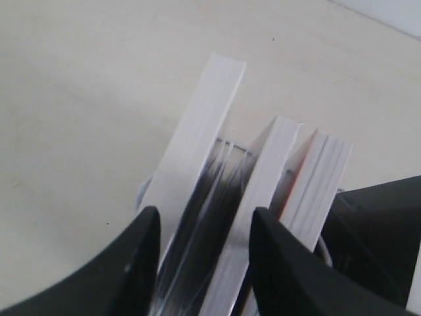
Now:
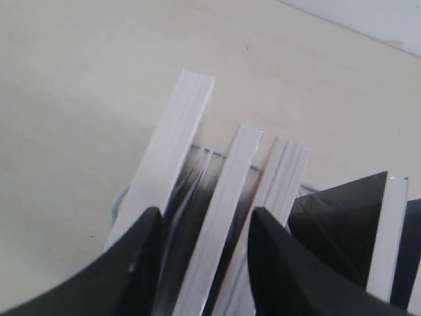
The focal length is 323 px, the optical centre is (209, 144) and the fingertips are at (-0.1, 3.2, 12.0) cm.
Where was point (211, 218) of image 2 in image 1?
[243, 214]
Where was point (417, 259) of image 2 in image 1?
out of view
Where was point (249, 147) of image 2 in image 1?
[286, 141]
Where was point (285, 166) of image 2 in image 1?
[324, 163]
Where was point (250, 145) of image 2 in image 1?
[287, 139]
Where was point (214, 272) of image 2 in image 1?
[243, 273]
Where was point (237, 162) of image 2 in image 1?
[273, 157]
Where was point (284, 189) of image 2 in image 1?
[323, 188]
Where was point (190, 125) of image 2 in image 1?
[218, 114]
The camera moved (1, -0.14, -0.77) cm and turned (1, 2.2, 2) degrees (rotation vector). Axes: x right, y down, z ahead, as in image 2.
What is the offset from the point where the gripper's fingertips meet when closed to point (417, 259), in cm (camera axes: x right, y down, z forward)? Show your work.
Match in image 1: out of view, so can't triangulate
Depth ~ 15.7 cm
Right of the camera = (x - centre x) * depth / focal length = (417 - 209) * 15.7 / 323 = 10.1 cm
Down from the camera = (y - centre y) * depth / focal length = (259 - 144) * 15.7 / 323 = 5.6 cm
From the fingertips = (right, down, depth) - fingertips = (10.1, 5.6, 15.7) - (-0.1, 3.2, 12.0) = (10.2, 2.4, 3.7) cm
If I closed now, would that point be between the fingertips? no
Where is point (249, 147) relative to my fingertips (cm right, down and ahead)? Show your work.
Match in image 1: (286, 141)
Lens distortion: small
Corrected for the turn = (286, 141) rotated by (-1, -2.2, -2) degrees = (273, 144)
Parallax in x = 273 - 249 = 24 px
Pixels from centre = 273 - 209 = 64 px
Depth = (focal length * move right - pixels from centre * move ahead) / parallax = (323 * 1 - 64 * (-0.77)) / 24 = (323 - (-49.28)) / 24 = 372.28 / 24 = 15.5 cm
Right of the camera = (x - centre x) * depth / focal length = (249 - 209) * 15.5 / 323 = 1.9 cm
Down from the camera = (y - centre y) * depth / focal length = (147 - 144) * 15.5 / 323 = 0.1 cm
From the fingertips = (right, down, depth) - fingertips = (1.9, 0.1, 15.5) - (-0.1, 3.2, 12.0) = (2.0, -3.1, 3.5) cm
If I closed now, would that point be between the fingertips? no
